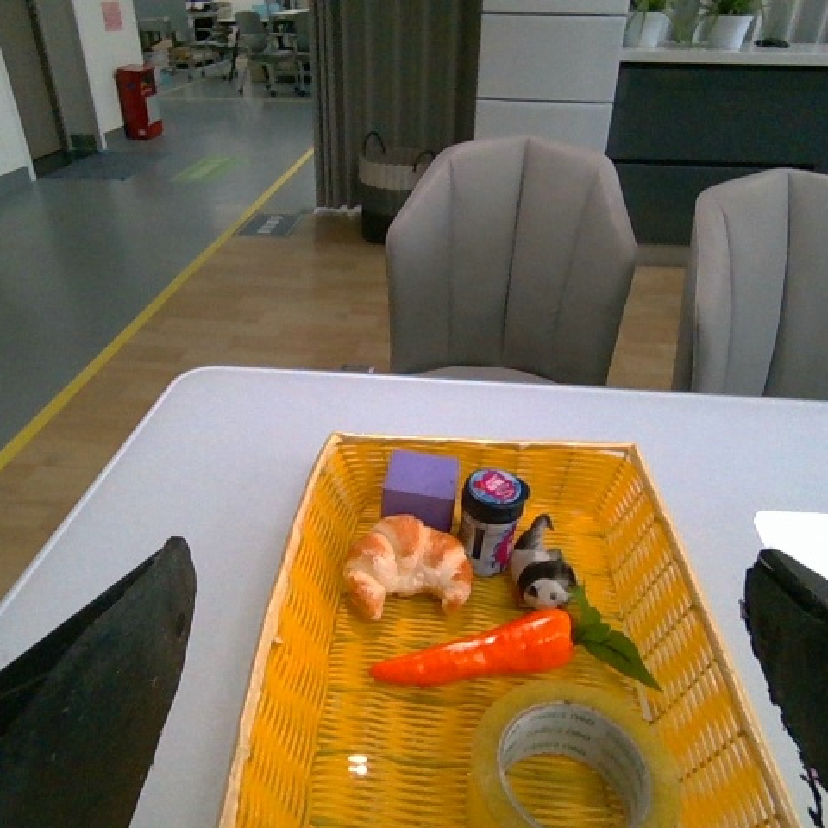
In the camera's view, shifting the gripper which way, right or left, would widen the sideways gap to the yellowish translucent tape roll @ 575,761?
Left
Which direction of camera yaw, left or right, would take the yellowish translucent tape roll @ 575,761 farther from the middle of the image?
Left
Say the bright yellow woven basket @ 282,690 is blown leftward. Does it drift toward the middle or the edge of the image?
The edge
